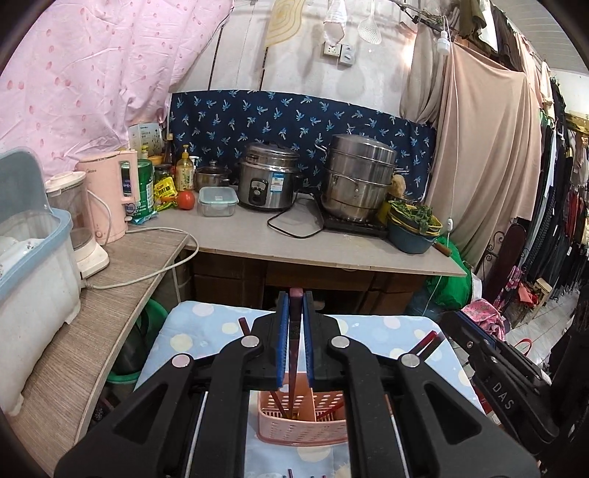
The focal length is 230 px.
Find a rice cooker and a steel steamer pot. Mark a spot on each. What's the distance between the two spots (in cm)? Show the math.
Rice cooker: pixel (268, 171), depth ≈ 83.6 cm
Steel steamer pot: pixel (359, 163), depth ≈ 75.9 cm
Gap across the image ≈ 32.9 cm
Depth gap = 83.6 − 75.9 = 7.7 cm
Distance = √(gap across the image² + depth gap²) = √(32.9² + 7.7²) = 33.8 cm
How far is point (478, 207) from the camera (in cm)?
102.6
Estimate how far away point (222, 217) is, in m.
0.814
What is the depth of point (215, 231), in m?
0.714
